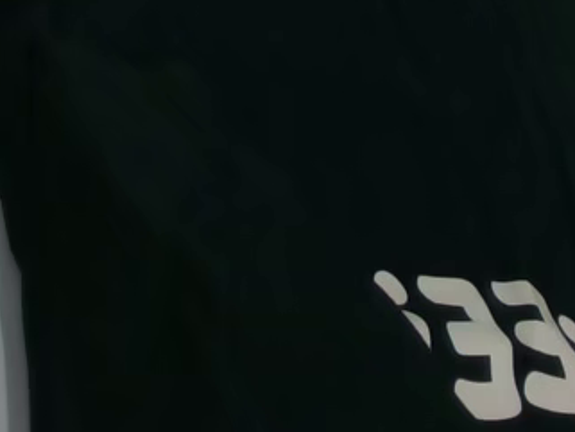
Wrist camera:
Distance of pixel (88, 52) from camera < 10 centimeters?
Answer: no
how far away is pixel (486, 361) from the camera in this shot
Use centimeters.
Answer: 35.8 centimeters
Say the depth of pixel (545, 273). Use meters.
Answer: 0.418 meters
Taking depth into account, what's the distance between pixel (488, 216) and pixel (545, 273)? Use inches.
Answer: 1.3 inches
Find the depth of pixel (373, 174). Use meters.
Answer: 0.377 meters
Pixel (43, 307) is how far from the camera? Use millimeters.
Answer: 248 millimeters
